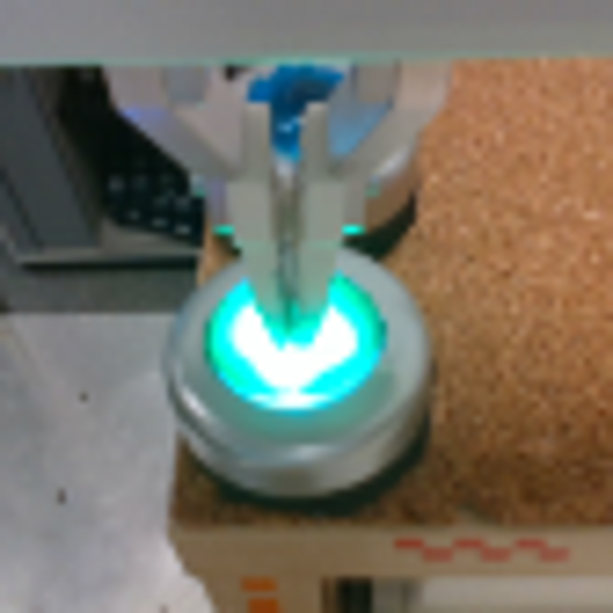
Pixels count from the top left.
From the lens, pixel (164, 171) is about 1.815 m away.
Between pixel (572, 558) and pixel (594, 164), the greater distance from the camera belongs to pixel (594, 164).
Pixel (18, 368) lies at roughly 0.763 m from the camera.
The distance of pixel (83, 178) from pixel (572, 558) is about 1.689 m.
